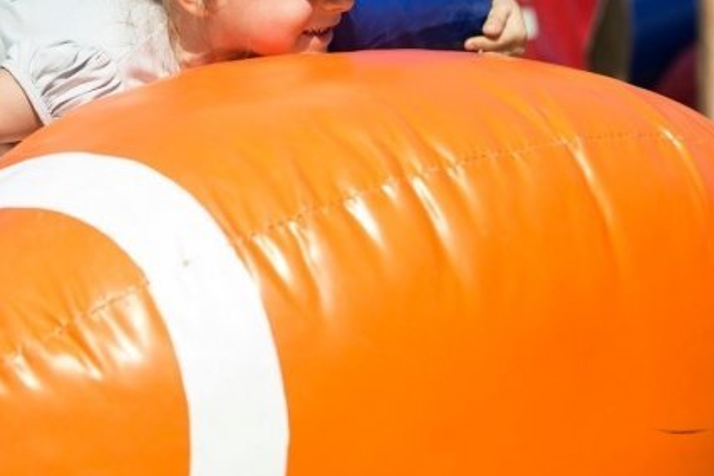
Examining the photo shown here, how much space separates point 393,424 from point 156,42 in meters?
1.38

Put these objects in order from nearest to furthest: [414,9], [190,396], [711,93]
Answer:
[190,396] → [414,9] → [711,93]

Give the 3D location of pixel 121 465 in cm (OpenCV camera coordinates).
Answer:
(-27, 26, 443)

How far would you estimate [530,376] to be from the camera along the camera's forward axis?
15.6ft

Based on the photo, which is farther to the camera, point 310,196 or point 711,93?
point 711,93

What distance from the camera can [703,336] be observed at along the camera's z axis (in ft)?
16.4

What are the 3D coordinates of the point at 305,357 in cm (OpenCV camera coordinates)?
(-6, 14, 454)

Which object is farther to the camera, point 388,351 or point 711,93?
point 711,93

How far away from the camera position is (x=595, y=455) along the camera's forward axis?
15.9 feet

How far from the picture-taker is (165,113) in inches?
197

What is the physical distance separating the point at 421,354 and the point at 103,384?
42 centimetres

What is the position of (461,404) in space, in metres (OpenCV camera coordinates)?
(0.13, 0.20, 4.69)

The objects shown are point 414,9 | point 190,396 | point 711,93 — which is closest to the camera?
point 190,396

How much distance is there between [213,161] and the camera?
15.7 feet

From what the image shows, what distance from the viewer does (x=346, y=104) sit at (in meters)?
5.01

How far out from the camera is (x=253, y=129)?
4.89 metres

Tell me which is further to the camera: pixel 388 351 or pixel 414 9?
pixel 414 9

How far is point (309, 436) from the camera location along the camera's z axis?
453 cm

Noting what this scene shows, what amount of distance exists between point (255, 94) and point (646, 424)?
2.21ft

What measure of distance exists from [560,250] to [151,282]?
58 cm

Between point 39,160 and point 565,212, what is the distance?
0.67 m

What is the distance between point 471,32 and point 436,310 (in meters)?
1.89

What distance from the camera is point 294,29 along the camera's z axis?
226 inches
